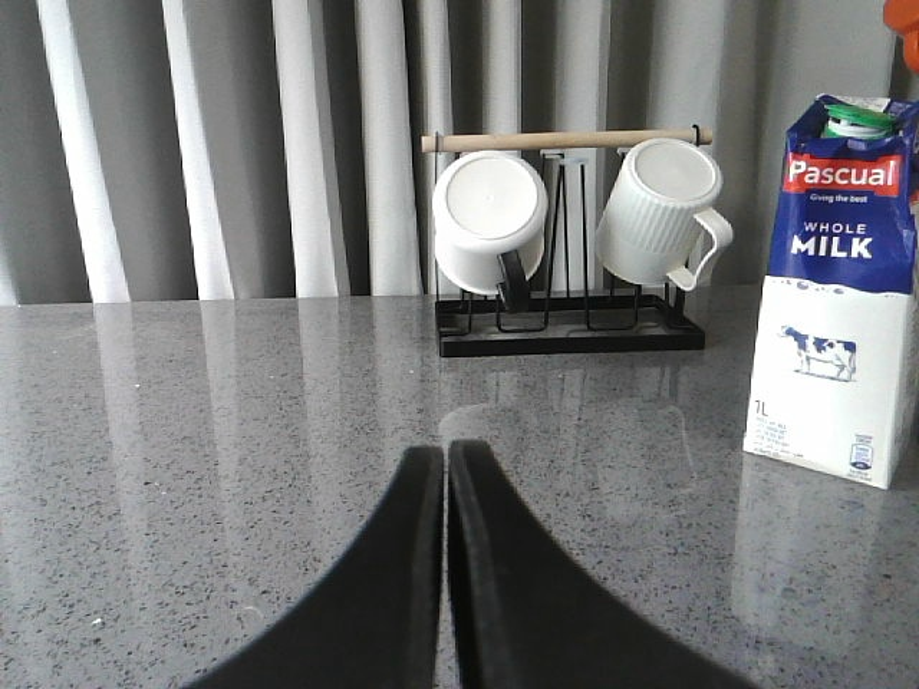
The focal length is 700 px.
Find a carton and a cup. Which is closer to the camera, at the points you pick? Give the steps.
Carton: pixel (834, 381), depth ≈ 38.9 cm
Cup: pixel (658, 211), depth ≈ 54.0 cm
Compare the depths: 38.9 < 54.0
Closer to the camera: carton
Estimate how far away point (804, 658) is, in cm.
26.8
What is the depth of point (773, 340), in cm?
40.3
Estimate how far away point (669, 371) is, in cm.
55.3
